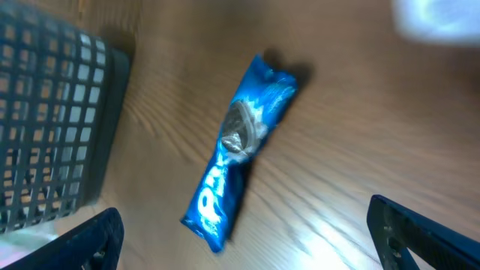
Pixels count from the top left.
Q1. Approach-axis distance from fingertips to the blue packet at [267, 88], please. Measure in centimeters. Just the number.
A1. 12.9

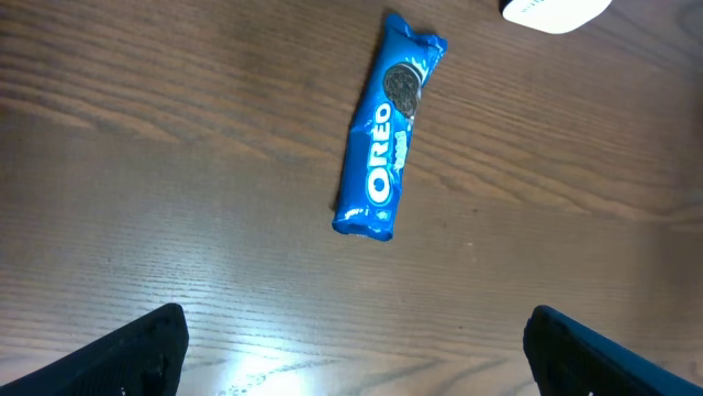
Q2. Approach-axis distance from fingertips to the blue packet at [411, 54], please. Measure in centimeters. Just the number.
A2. 26.3

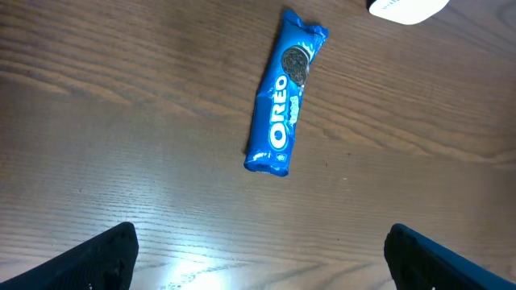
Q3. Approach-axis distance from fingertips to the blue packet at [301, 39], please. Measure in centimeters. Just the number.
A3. 26.3

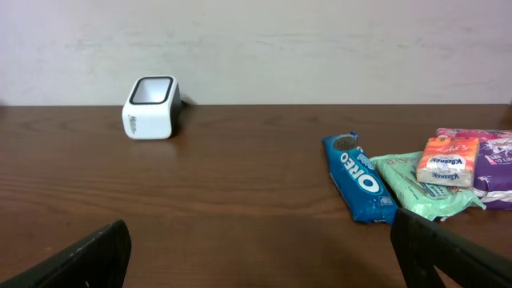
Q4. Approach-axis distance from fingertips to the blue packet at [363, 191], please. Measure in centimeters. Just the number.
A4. 19.0

